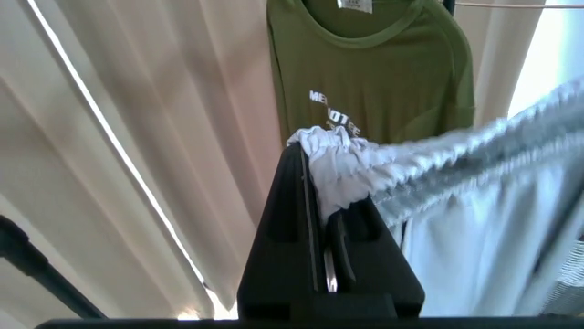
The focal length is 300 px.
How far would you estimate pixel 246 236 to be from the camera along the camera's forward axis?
3.111 ft

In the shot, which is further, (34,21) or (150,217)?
(150,217)

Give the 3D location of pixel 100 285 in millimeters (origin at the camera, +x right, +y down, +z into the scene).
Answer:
(-493, 322, 776)

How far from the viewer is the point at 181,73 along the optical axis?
1.977ft

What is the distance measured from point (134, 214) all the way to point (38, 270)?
402 millimetres

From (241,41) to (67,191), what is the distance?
1.604 ft

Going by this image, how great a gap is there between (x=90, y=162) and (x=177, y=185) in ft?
0.627

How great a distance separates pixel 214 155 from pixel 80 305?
1.369ft

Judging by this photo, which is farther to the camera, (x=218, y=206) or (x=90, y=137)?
(x=218, y=206)

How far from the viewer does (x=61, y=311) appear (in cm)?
79.3

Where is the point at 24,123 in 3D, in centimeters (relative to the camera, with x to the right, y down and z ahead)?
(-47.5, -7.2, 53.1)

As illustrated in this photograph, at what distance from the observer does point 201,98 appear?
0.648 m

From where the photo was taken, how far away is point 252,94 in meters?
0.699

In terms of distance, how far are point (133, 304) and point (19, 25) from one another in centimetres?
76.0

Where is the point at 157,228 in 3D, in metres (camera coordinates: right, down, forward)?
(-0.336, 0.165, 0.763)

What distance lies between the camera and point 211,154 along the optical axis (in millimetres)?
733

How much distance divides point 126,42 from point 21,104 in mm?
210

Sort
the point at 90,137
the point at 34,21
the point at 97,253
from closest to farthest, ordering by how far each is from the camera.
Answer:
the point at 34,21, the point at 90,137, the point at 97,253

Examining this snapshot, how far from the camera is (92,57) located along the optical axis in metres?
0.518

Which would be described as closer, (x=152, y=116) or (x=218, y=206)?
(x=152, y=116)

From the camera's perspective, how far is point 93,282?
0.759 meters

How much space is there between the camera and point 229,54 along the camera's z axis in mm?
627

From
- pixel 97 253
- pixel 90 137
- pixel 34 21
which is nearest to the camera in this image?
pixel 34 21
